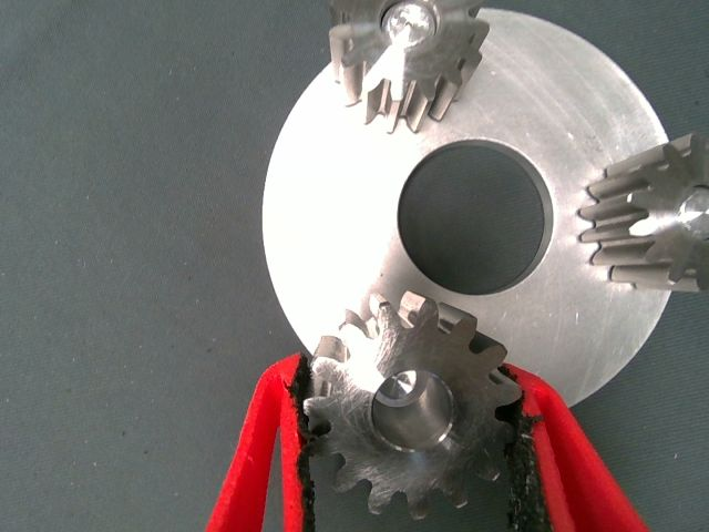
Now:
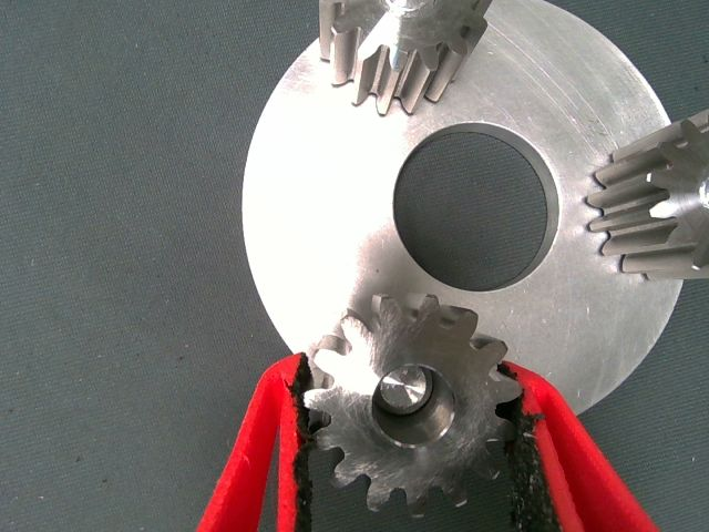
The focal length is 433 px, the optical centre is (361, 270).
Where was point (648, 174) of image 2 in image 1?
[630, 195]
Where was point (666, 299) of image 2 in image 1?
[654, 307]
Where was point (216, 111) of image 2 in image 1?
[240, 130]
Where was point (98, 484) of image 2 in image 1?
[140, 455]
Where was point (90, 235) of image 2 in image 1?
[131, 241]
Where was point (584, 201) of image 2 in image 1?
[577, 213]
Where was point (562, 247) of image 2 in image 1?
[554, 256]
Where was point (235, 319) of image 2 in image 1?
[256, 317]
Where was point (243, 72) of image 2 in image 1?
[263, 94]
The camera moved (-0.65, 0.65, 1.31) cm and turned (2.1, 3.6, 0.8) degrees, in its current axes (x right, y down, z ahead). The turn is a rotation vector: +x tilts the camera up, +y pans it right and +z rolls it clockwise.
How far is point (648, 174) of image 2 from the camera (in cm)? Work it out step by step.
Same point in image 1: (630, 195)
Lens distortion: small
With the camera's turn undone = (630, 195) rotated by (-2.1, -3.6, -0.8) degrees = (591, 210)
Shift in x = 591 - 648 = -57 px
Pixels from centre = 591 - 361 = 230 px
Depth = (focal length × move right - pixels from centre × move ahead) / shift = (433 × (-0.65) - 230 × 1.31) / (-57) = (-281.45 - 301.3) / (-57) = -582.75 / (-57) = 10.2 cm
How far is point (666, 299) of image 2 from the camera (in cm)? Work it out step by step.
Same point in image 1: (654, 307)
Lens distortion: small
With the camera's turn undone = (654, 307) rotated by (-2.1, -3.6, -0.8) degrees = (617, 318)
Shift in x = 617 - 666 = -49 px
Pixels from centre = 617 - 361 = 256 px
Depth = (focal length × move right - pixels from centre × move ahead) / shift = (433 × (-0.65) - 256 × 1.31) / (-49) = (-281.45 - 335.36) / (-49) = -616.81 / (-49) = 12.6 cm
